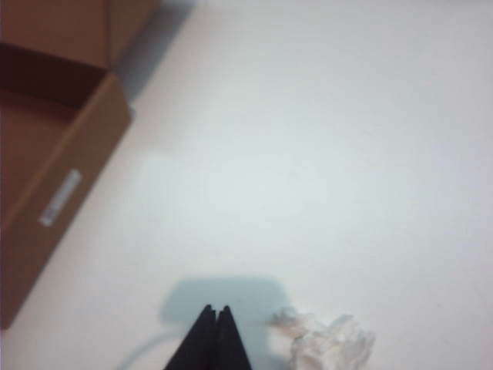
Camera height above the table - 0.262 meters
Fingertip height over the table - 0.159 meters
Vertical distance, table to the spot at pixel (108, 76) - 0.060 meters
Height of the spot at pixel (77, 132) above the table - 0.055 meters
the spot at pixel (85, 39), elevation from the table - 0.060 meters
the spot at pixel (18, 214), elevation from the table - 0.055 meters
